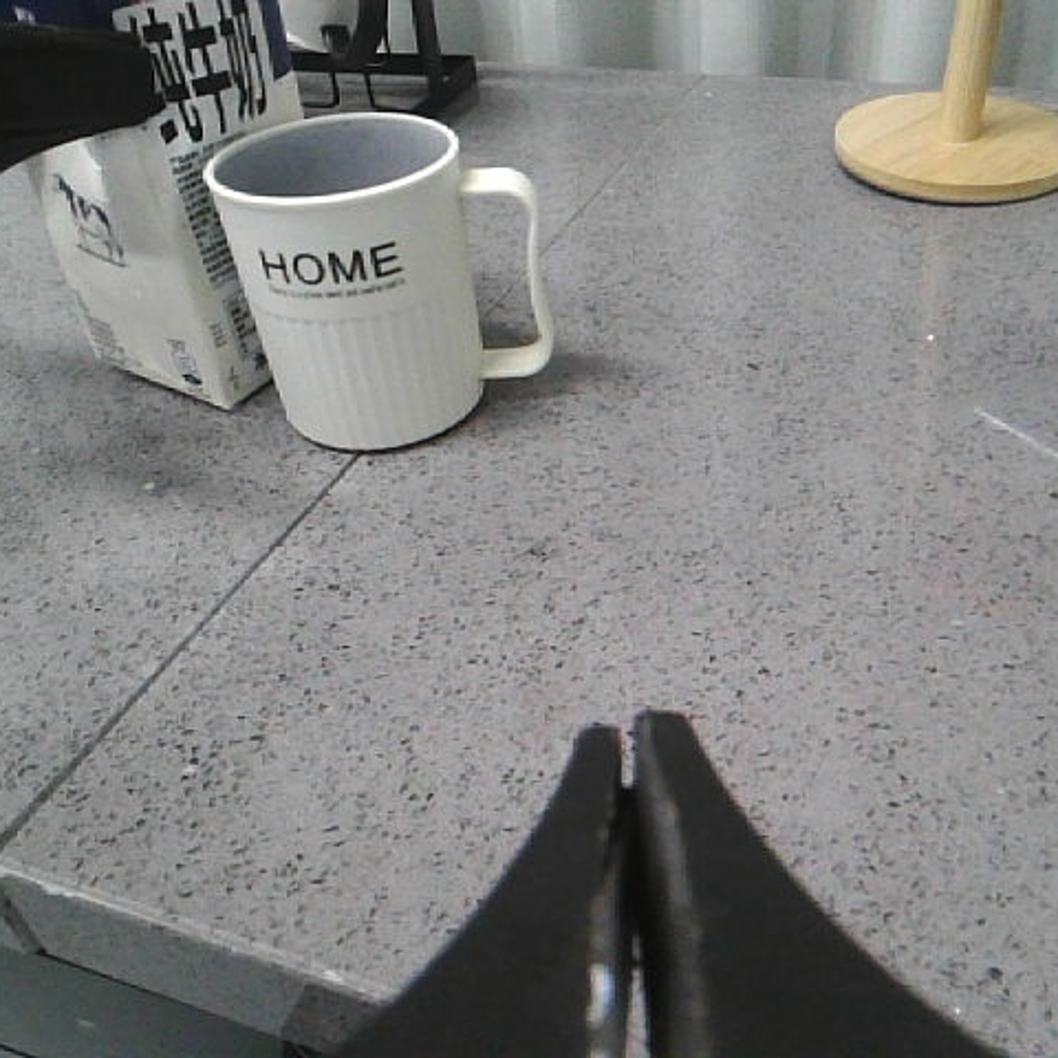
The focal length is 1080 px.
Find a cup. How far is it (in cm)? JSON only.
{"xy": [340, 208], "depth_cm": 33.0}
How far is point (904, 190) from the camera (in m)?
0.543
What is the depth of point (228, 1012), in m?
0.260
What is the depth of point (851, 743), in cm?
28.0
